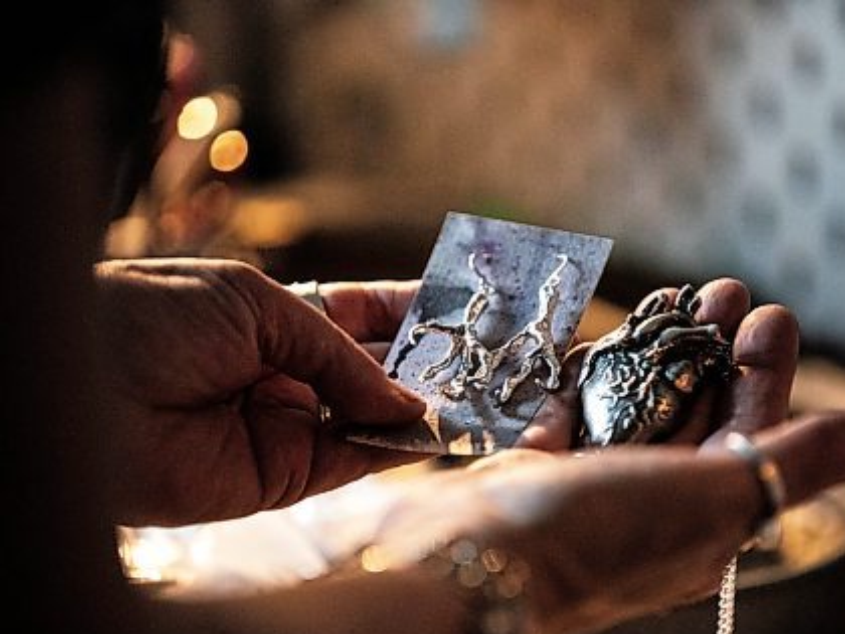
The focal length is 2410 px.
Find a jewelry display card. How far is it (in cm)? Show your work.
Location: (489, 331)
Edge pixels: (419, 449), (550, 228)
Size in the image = √((550 − 419)² + (449 − 228)²) = 257 px
Real size ≈ 7.3 cm
Depth = focal length × real size ÷ size in the image = 2410 × 7.3 ÷ 257 = 68.5 cm
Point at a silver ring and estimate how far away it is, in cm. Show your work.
Location: (767, 486)
Edge pixels: (745, 435), (777, 546)
Size in the image = √((777 − 745)² + (546 − 435)²) = 116 px
Real size ≈ 2.7 cm
Depth = focal length × real size ÷ size in the image = 2410 × 2.7 ÷ 116 = 56.1 cm
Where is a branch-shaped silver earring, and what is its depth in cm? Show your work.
Location: (538, 339)
Edge pixels: (505, 401), (562, 254)
Size in the image = √((562 − 505)² + (401 − 254)²) = 158 px
Real size ≈ 4.4 cm
Depth = focal length × real size ÷ size in the image = 2410 × 4.4 ÷ 158 = 67.1 cm
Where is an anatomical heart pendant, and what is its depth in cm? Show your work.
Location: (650, 371)
Edge pixels: (582, 441), (699, 298)
Size in the image = √((699 − 582)² + (441 − 298)²) = 185 px
Real size ≈ 4.9 cm
Depth = focal length × real size ÷ size in the image = 2410 × 4.9 ÷ 185 = 63.8 cm
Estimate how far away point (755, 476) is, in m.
0.562
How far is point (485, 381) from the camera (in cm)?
67.7
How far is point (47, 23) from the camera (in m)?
0.476
